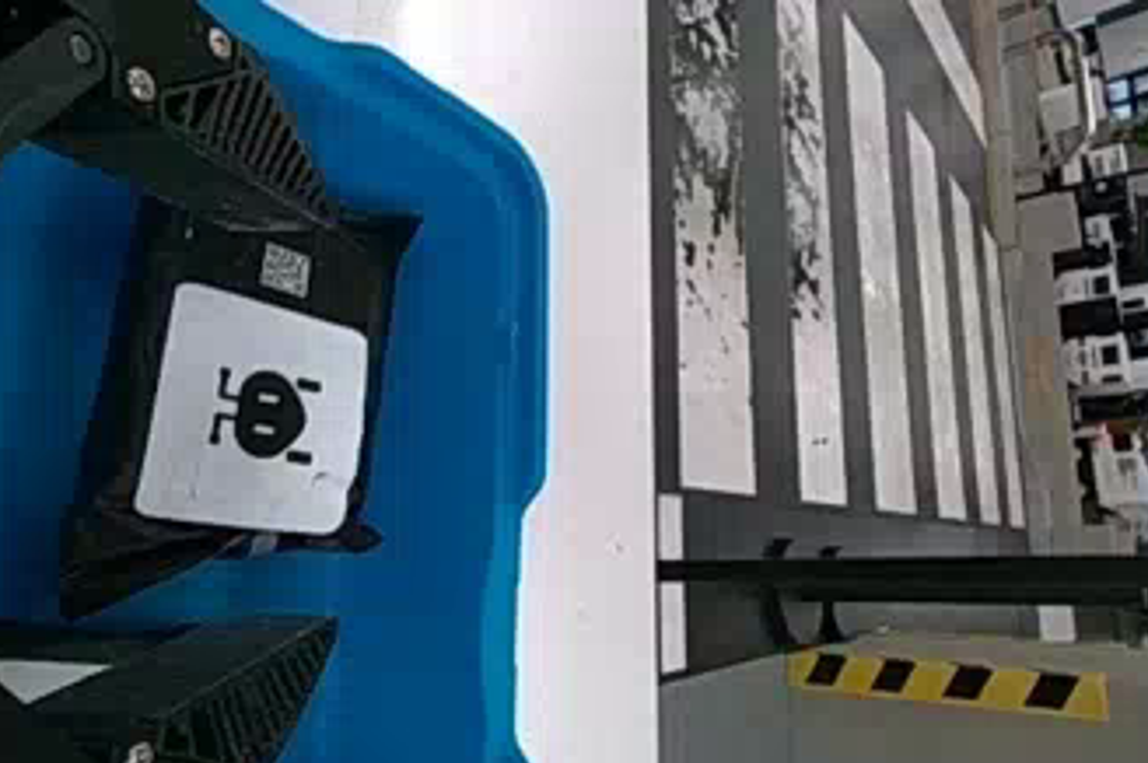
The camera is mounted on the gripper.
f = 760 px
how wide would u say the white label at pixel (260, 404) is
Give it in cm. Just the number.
6.0
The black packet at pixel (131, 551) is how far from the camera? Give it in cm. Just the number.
19.5
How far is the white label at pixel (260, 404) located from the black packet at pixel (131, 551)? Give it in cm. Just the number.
5.0
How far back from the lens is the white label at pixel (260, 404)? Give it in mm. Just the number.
218
